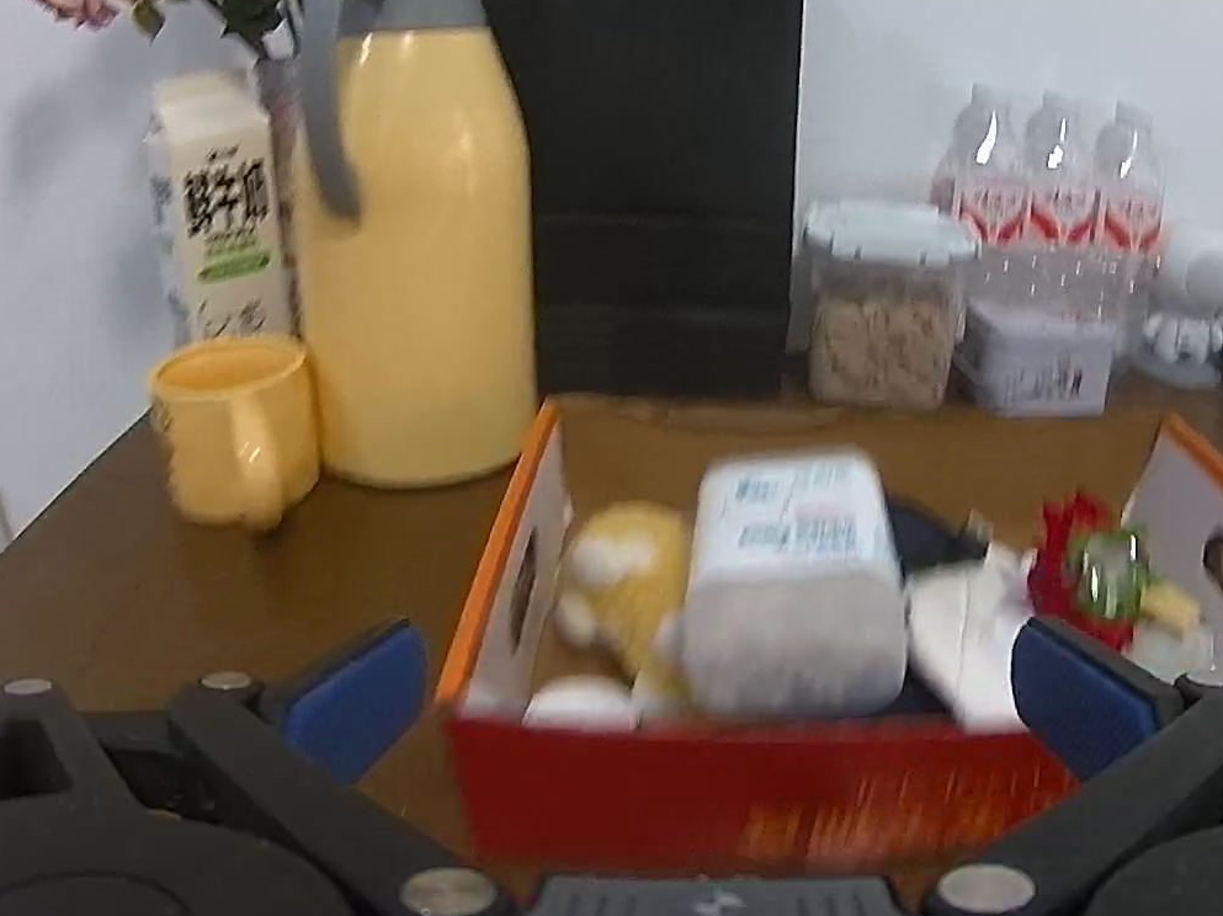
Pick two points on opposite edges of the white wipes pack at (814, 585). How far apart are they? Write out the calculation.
True size ≈ 6.4 cm
Opposite edges: (686, 593), (901, 581)
Apparent size = √((901 − 686)² + (593 − 581)²) = 215 px
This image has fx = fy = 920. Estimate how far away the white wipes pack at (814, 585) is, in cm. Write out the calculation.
Depth = focal length × true size / apparent size = 920 × 6.4 / 215 = 27.4 cm
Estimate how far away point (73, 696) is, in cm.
31.0
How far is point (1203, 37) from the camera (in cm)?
67.6
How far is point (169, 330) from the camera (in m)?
0.717
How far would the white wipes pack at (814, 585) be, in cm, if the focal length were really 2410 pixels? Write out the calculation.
Depth = focal length × true size / apparent size = 2410 × 6.4 / 215 = 71.7 cm
